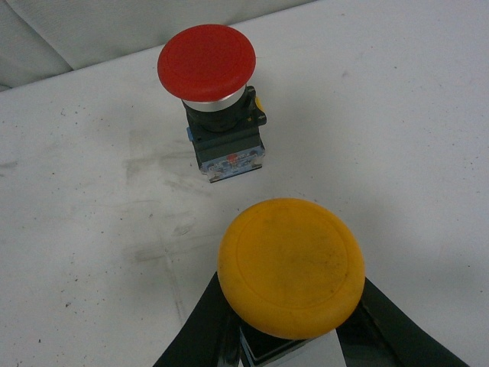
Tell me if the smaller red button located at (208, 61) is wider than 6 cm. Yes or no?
no

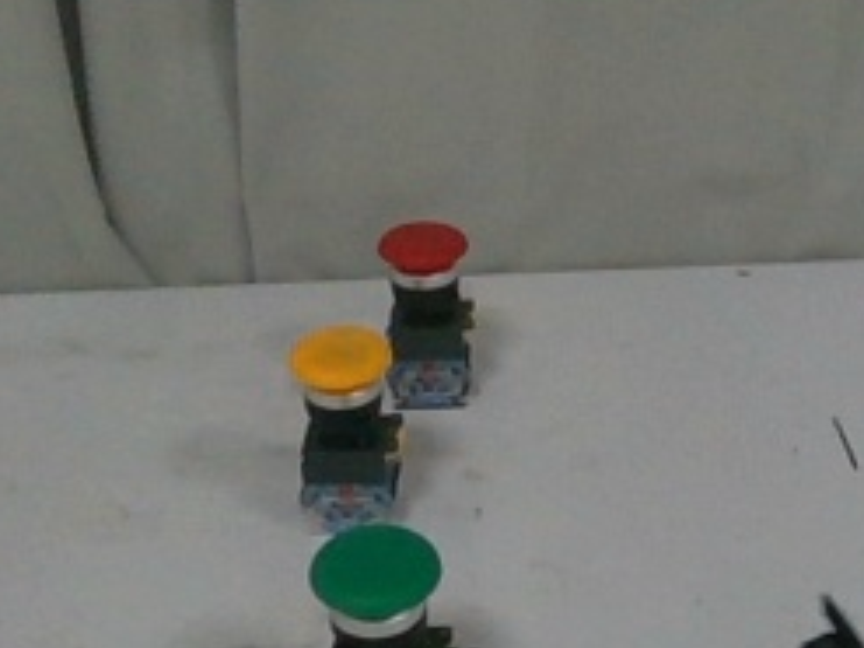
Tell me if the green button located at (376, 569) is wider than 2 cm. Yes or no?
yes

